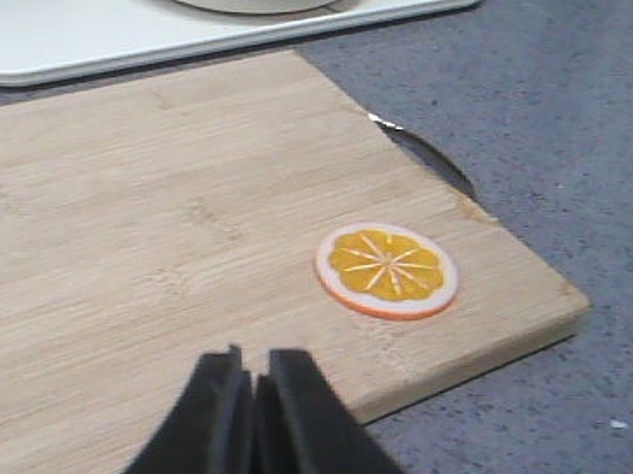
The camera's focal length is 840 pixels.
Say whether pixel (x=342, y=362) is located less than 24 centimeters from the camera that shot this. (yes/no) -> No.
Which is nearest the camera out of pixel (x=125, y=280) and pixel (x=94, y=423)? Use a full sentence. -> When pixel (x=125, y=280) and pixel (x=94, y=423) are compared by distance to the camera, the closer is pixel (x=94, y=423).
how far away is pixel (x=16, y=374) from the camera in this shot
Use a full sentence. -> Relative to the camera, pixel (x=16, y=374) sits at a depth of 29.1 centimeters.
